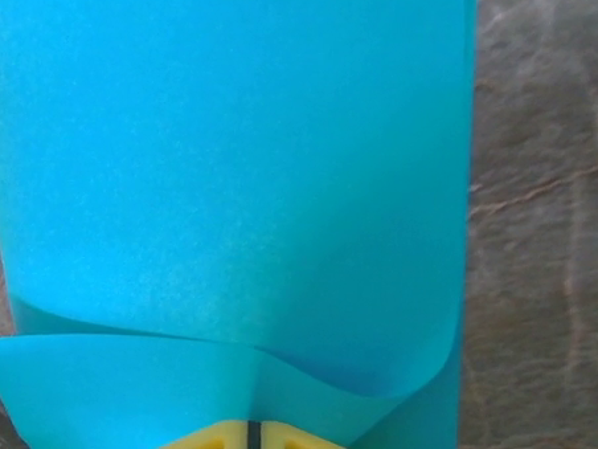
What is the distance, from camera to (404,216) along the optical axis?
0.075m

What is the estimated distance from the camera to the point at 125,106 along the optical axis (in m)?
0.088

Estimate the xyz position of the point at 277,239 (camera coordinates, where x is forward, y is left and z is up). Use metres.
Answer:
(0.082, 0.004, -0.002)

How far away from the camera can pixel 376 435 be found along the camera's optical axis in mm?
82

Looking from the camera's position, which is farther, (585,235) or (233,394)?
(233,394)

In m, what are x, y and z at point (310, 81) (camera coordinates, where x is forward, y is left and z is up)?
(0.074, -0.001, 0.020)

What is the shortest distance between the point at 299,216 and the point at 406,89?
2.4 centimetres

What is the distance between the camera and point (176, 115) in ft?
0.276

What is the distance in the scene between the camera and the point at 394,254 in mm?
76

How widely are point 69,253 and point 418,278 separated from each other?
2.70 inches

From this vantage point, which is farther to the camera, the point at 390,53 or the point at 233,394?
the point at 233,394

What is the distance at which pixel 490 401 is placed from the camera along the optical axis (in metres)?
0.075

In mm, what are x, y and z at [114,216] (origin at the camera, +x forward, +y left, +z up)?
(94, 34, 1)

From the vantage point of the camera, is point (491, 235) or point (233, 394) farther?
point (233, 394)

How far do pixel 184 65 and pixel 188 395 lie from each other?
0.060 meters

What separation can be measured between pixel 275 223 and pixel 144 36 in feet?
0.121

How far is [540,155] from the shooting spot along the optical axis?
2.65 inches

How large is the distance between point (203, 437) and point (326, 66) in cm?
5.9

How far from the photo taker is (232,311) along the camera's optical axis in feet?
0.289

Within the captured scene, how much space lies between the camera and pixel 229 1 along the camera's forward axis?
0.249 feet

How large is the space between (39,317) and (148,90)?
58 millimetres
